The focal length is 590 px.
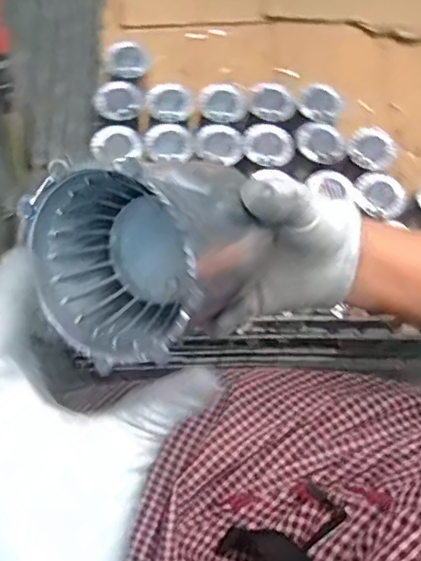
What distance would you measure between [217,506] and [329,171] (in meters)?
0.753

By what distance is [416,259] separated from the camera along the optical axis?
15.30 inches

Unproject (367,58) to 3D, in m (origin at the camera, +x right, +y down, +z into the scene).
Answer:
(0.331, -0.473, 1.266)

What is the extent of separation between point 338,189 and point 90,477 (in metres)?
0.915

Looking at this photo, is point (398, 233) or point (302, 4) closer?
point (398, 233)

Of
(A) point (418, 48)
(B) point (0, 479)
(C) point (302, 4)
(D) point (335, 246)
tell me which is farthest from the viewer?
(C) point (302, 4)

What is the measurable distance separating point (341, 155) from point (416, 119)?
0.277 meters

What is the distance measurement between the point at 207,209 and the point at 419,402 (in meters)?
0.306

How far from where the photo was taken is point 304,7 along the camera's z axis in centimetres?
162.4

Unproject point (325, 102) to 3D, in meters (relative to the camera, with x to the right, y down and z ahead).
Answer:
(0.226, -0.352, 1.171)

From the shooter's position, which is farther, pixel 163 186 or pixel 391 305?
pixel 391 305

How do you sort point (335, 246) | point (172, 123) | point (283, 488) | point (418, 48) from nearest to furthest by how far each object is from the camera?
1. point (335, 246)
2. point (283, 488)
3. point (172, 123)
4. point (418, 48)

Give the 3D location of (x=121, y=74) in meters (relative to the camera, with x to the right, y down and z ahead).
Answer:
(-0.171, -0.394, 1.105)

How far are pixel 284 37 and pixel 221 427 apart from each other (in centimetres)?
102.1

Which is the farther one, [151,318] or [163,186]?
[151,318]

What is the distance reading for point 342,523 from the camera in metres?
0.402

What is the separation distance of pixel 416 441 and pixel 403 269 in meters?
0.144

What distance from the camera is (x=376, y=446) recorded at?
18.29 inches

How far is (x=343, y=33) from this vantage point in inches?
50.12

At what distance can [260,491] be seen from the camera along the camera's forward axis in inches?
18.53

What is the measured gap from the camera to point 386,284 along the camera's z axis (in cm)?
38.9

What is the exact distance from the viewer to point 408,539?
0.269 metres

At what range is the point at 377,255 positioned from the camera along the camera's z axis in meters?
0.391
